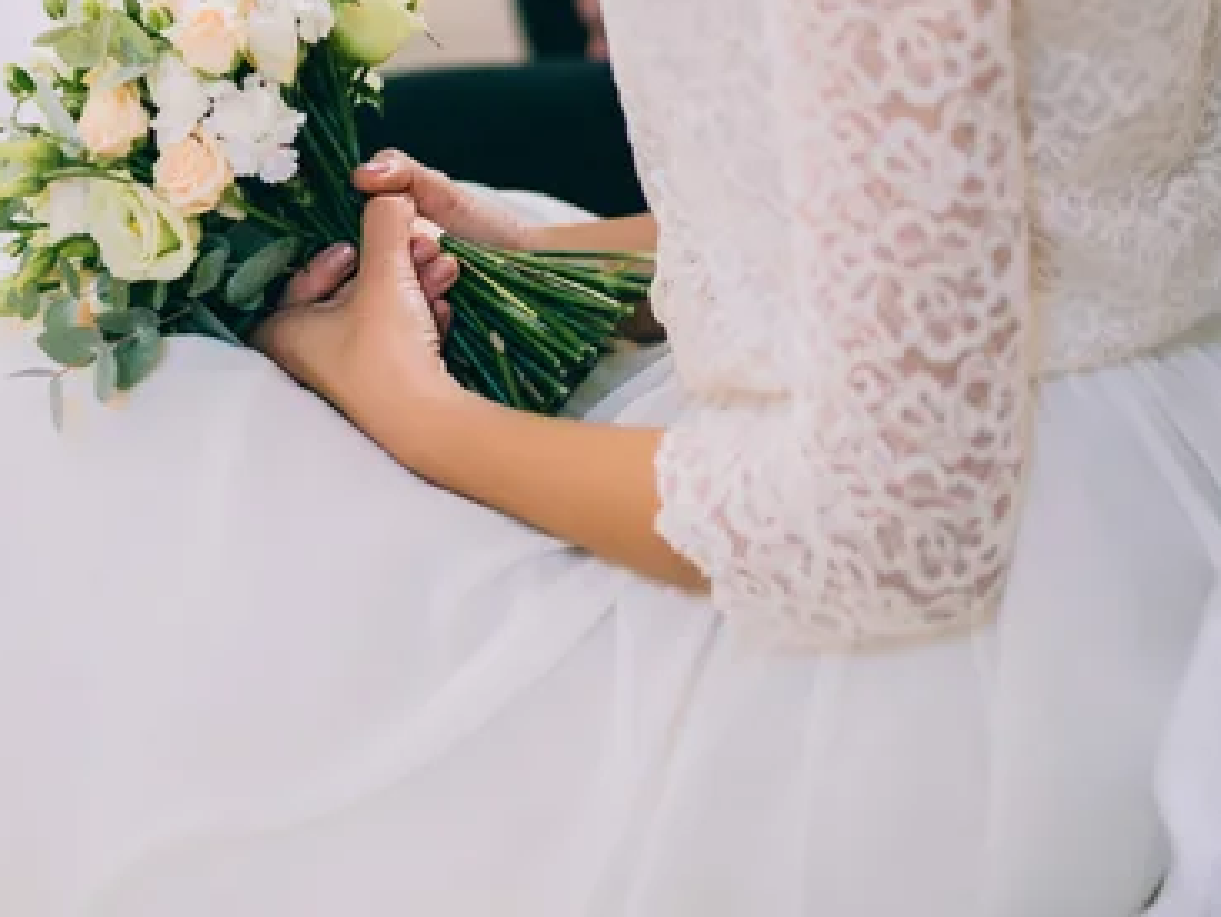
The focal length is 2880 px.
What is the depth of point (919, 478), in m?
0.959
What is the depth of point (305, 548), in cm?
106.0
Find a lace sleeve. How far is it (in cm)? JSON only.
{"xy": [872, 171], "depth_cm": 93.6}
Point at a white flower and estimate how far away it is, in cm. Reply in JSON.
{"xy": [285, 15], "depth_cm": 115.5}
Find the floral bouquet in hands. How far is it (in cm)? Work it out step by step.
Pixel: (235, 161)
Edges: (28, 61), (608, 335)
Apparent size = sqrt((608 - 28)^2 + (335 - 61)^2) = 641 px
Physical size: about 25.9 cm
Depth = focal length * physical size / apparent size = 2880 * 25.9 / 641 = 116.4 cm
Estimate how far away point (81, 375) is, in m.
1.123
